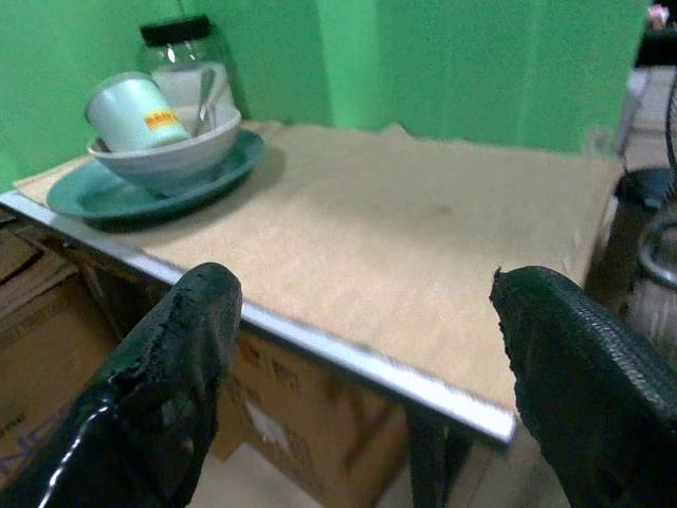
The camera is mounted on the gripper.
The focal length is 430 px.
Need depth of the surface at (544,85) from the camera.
39.7 cm
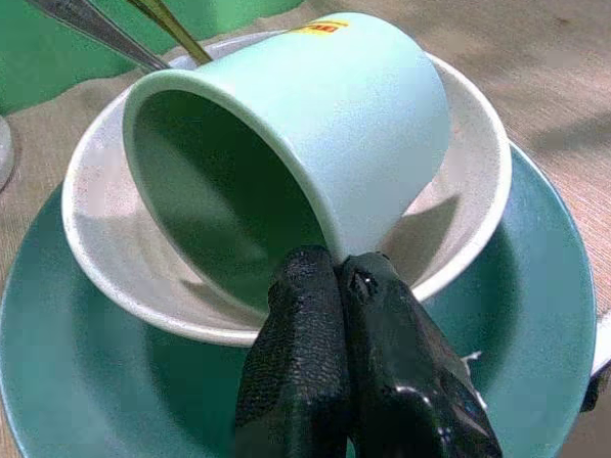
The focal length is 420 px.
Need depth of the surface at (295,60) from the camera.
10.7 cm
